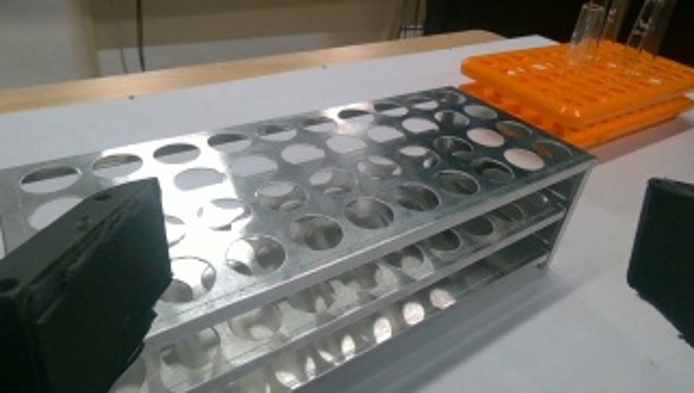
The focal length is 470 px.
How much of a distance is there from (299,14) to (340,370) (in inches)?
67.97

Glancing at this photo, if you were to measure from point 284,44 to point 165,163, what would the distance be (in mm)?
1688

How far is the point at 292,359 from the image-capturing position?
177 mm

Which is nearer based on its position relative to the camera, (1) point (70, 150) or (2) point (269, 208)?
(2) point (269, 208)

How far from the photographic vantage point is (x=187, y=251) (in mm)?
150

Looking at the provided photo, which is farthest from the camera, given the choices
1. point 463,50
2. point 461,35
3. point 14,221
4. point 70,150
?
point 461,35

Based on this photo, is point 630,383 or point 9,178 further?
point 630,383

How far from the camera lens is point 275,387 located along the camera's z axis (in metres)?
0.172

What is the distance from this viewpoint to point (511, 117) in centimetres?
26.3

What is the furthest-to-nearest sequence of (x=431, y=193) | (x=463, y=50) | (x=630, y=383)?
1. (x=463, y=50)
2. (x=630, y=383)
3. (x=431, y=193)

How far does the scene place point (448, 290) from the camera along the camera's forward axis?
0.727 ft

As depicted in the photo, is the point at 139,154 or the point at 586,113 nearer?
the point at 139,154

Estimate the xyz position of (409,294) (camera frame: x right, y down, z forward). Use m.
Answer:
(0.027, 0.042, 0.204)

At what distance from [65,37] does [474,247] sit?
2.870m

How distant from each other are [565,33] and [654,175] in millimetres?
1079

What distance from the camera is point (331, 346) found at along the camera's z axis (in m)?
0.187

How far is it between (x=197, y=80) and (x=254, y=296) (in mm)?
398

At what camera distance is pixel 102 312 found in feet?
0.223

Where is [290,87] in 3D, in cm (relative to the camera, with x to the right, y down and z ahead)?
(-5.4, -10.6, 45.1)

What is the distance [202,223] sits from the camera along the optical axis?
0.162 m

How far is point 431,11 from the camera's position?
158.0cm

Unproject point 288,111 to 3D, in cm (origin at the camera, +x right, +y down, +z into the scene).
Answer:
(-5.1, -7.5, 41.0)

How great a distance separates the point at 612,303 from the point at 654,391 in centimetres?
5.3
